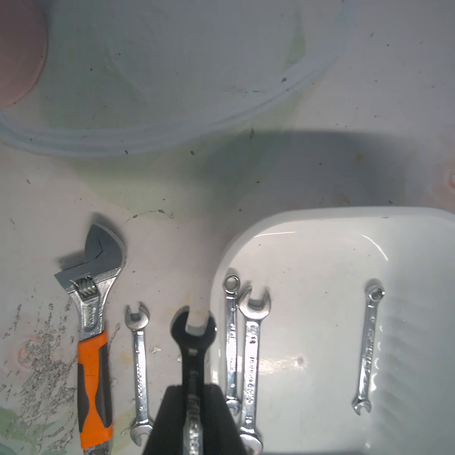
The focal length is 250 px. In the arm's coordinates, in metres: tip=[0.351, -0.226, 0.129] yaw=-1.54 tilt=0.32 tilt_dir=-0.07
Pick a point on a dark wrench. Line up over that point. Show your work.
Dark wrench: at (192, 339)
Spot straight below the gripper: (188, 285)
Gap right in the picture ≈ 0.000 m
Gap up in the picture ≈ 0.018 m (measured parallel to the ground, though from here the point appears below the landing spot)
Picture right, in the arm's axes = (cos(yaw), sin(yaw)) = (cos(-1.54), sin(-1.54)) = (0.031, -1.000)
Picture up, in the arm's axes = (-sin(yaw), cos(yaw)) = (1.000, 0.031)
Move = gap right × picture right + gap up × picture up = 0.000 × (0.031, -1.000) + 0.018 × (1.000, 0.031) = (0.018, 0.001) m
New position = tip + move = (0.351, -0.226) + (0.018, 0.001) = (0.369, -0.225) m
Distance to move = √(0.018² + 0.001²) = 0.018 m
Already lined up (within 0.02 m)? 0.018 < 0.02, so yes
